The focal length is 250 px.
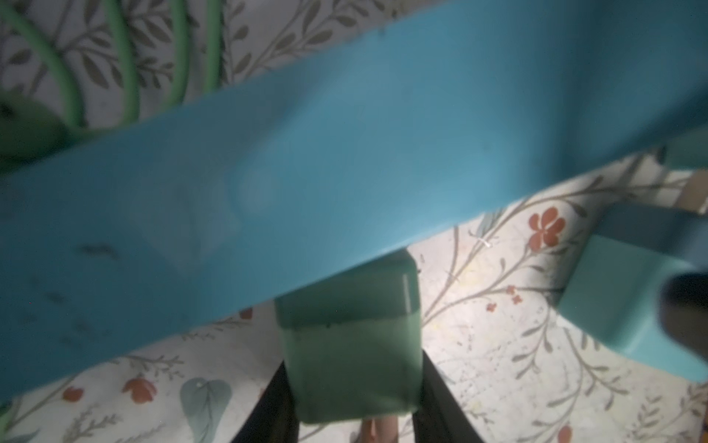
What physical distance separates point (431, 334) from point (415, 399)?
3.1 centimetres

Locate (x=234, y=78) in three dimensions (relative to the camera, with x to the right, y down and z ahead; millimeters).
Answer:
(-38, -42, 78)

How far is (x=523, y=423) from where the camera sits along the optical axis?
0.111 metres

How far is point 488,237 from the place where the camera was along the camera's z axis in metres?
0.093

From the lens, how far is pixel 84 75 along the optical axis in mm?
75

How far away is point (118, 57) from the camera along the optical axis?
75 millimetres

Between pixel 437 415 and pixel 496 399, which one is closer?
pixel 437 415

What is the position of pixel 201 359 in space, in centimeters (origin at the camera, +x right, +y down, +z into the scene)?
(-5.8, 5.0, 9.5)

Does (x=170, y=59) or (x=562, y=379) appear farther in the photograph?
(x=562, y=379)

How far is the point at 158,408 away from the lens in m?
0.097

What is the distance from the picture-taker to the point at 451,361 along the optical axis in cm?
10.2

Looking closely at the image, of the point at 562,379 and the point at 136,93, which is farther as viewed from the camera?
the point at 562,379

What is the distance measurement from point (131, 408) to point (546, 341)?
0.554 feet

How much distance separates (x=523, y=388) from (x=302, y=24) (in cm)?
15.7

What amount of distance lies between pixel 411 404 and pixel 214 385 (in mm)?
77

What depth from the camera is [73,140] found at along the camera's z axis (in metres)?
0.077

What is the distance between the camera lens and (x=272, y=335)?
0.312 feet

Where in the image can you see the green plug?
(352,345)
